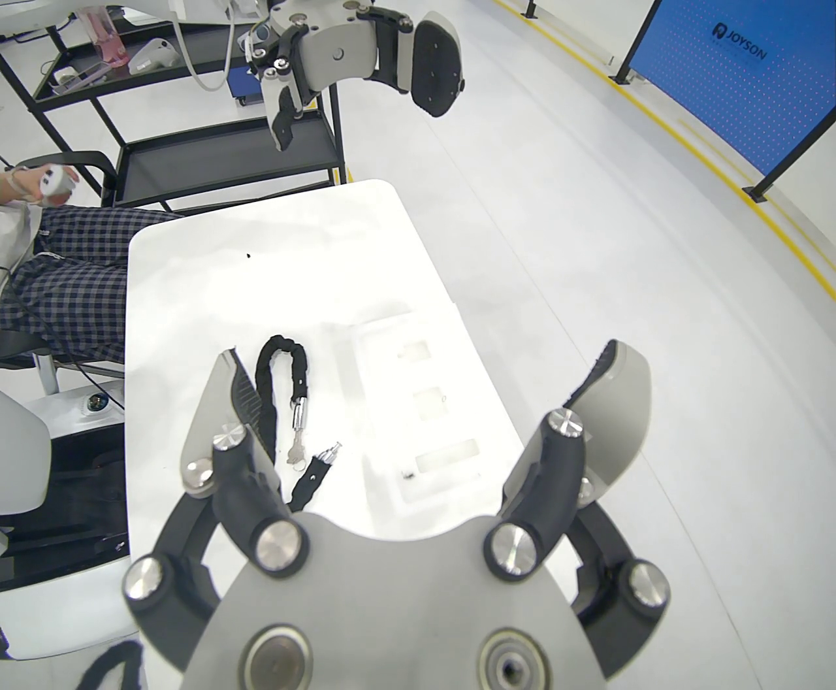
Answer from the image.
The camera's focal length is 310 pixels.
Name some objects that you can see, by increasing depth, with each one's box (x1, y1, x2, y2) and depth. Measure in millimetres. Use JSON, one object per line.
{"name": "silver key", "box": [287, 429, 306, 466], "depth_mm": 484}
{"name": "pink liquid bottle", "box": [76, 7, 130, 68], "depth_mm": 705}
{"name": "black utility cart", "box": [0, 22, 347, 210], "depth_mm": 1030}

